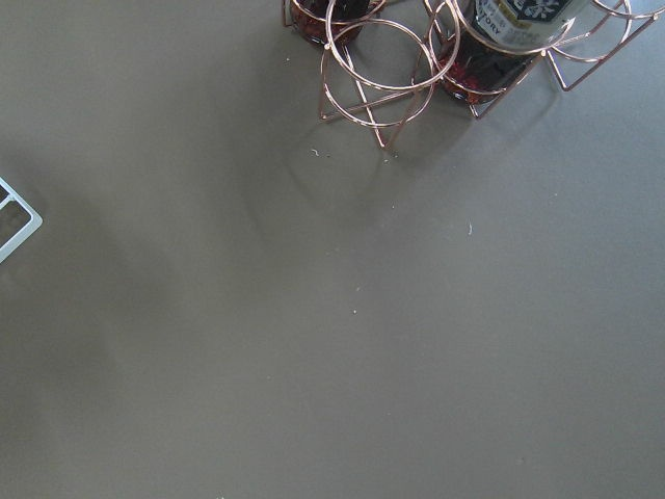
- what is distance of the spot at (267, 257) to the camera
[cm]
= 39.6
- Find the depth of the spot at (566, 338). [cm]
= 40.7
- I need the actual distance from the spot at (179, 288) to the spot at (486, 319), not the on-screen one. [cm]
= 25.3
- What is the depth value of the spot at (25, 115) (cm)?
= 39.5
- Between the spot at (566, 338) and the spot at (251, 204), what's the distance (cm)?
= 28.7
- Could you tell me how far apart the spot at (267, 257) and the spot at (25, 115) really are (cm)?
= 23.0
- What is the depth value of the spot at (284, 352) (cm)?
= 38.7
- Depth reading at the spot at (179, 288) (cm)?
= 38.7
